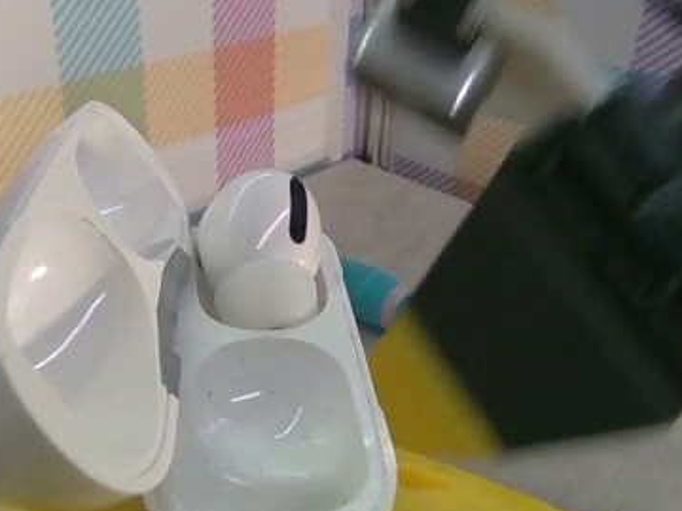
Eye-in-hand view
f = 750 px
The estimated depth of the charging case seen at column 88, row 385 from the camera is 5.8 cm.
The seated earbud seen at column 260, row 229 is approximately 1.4 cm in width.
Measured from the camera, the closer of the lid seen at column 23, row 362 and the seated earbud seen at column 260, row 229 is the lid.
